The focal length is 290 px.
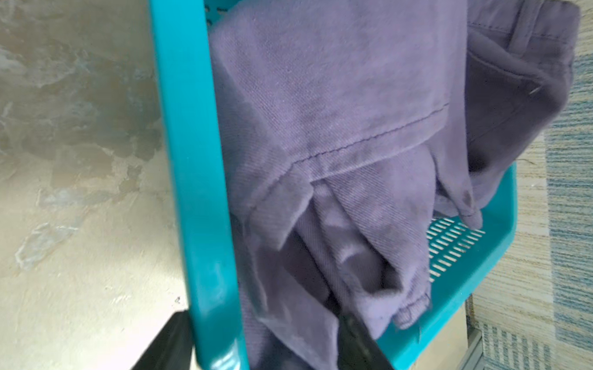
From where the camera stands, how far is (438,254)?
10.34 inches

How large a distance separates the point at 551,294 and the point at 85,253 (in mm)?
643

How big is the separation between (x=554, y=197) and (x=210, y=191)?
578 millimetres

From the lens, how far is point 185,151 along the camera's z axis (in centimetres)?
8.8

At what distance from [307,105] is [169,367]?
0.350 ft

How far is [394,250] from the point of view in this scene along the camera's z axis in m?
0.165

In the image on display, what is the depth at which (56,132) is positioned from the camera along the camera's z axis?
13.1 cm

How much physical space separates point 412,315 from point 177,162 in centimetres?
16.9

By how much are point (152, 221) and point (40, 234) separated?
52mm

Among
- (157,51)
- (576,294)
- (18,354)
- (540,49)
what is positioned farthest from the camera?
(576,294)

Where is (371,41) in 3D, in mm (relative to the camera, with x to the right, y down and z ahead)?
(37, -69, 149)

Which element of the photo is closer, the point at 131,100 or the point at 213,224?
the point at 213,224

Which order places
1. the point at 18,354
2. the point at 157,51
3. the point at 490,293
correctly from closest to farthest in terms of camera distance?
the point at 157,51, the point at 18,354, the point at 490,293

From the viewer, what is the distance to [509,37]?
0.271 meters

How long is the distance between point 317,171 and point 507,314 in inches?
23.61

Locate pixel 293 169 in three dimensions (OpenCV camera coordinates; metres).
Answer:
(-0.002, -0.007, 0.134)

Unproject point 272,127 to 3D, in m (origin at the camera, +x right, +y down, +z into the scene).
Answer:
(-0.012, -0.025, 0.131)

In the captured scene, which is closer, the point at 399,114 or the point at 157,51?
the point at 157,51

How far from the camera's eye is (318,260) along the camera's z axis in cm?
15.9

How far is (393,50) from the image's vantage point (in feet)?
0.513

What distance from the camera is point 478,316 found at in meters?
0.609

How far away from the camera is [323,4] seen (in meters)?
0.139

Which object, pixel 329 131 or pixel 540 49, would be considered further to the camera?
pixel 540 49
